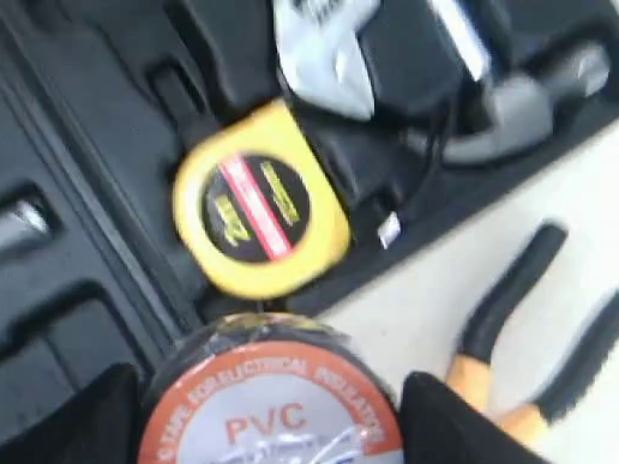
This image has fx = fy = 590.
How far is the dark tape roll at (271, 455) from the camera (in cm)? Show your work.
Physical span: about 5.0 cm
Opposite edges: (140, 444), (401, 444)
Apparent span = 401 - 140 = 261 px
Distance from the camera = focal length * physical span / apparent span = 590 * 5.0 / 261 = 11.3 cm
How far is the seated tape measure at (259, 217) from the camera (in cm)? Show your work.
Physical span: about 6.1 cm
Opposite edges: (214, 136), (298, 286)
Apparent span = sqrt((298 - 214)^2 + (286 - 136)^2) = 172 px
Distance from the camera = focal length * physical span / apparent span = 590 * 6.1 / 172 = 20.9 cm
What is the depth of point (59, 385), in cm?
20.4
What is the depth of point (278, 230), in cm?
20.9
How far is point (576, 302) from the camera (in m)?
0.256
